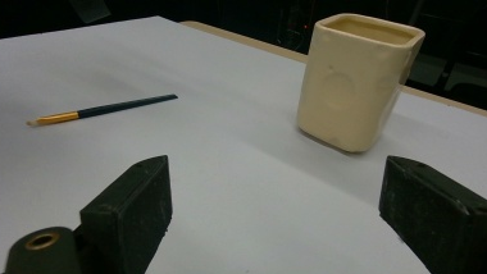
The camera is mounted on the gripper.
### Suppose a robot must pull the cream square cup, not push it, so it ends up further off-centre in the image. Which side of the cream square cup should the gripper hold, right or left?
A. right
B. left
A

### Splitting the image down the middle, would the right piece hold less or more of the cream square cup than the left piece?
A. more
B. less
A

